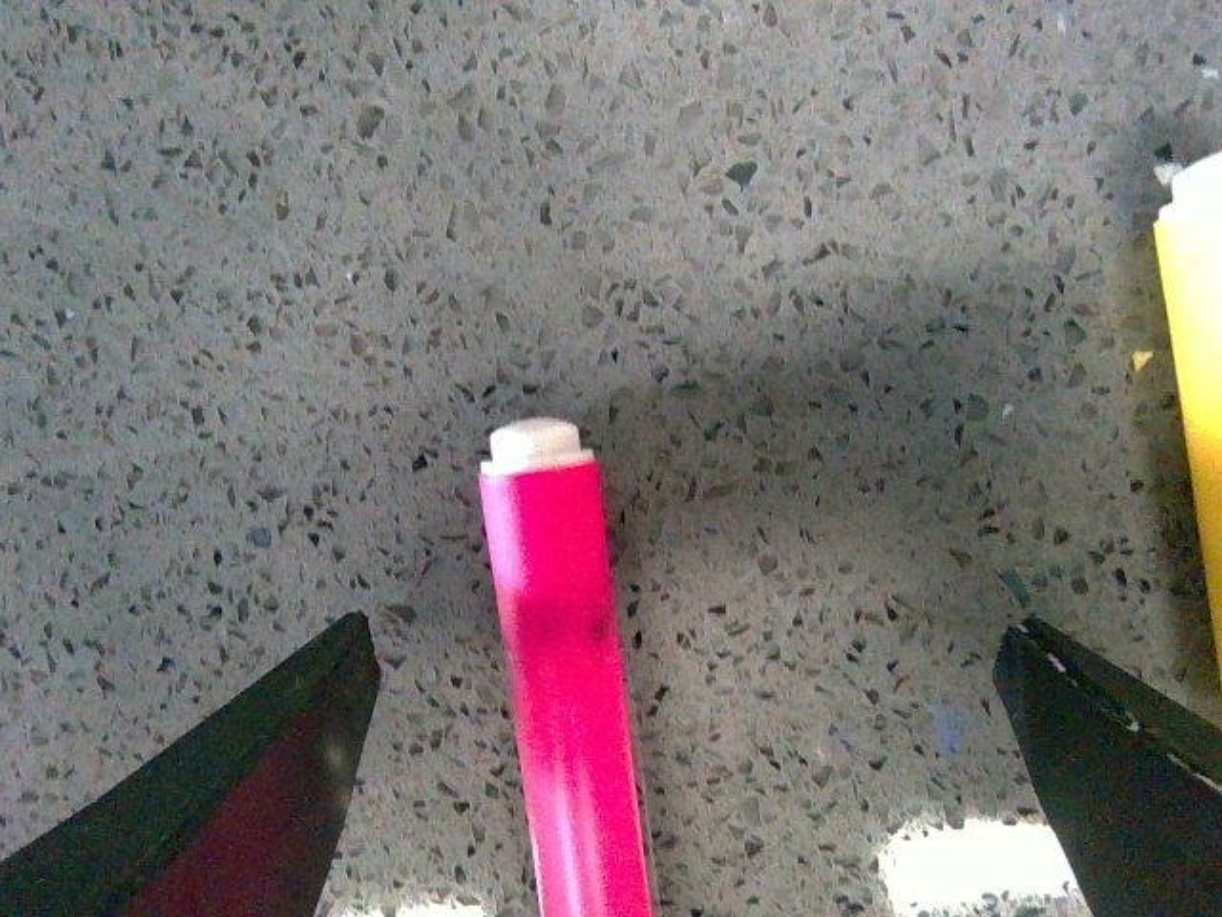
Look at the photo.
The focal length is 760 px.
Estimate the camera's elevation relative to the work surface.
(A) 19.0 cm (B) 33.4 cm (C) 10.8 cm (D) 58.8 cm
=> C
